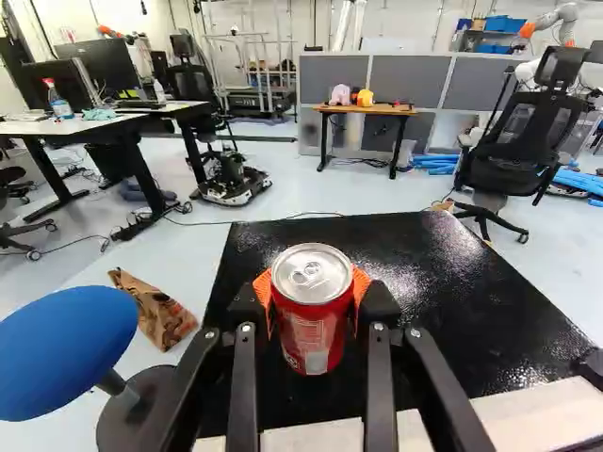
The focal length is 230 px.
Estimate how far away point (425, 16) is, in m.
5.317
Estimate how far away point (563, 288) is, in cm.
133.1
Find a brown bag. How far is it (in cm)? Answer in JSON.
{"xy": [155, 311], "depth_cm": 92.0}
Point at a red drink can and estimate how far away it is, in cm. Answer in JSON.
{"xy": [312, 325], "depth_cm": 14.8}
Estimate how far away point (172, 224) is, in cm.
185.3
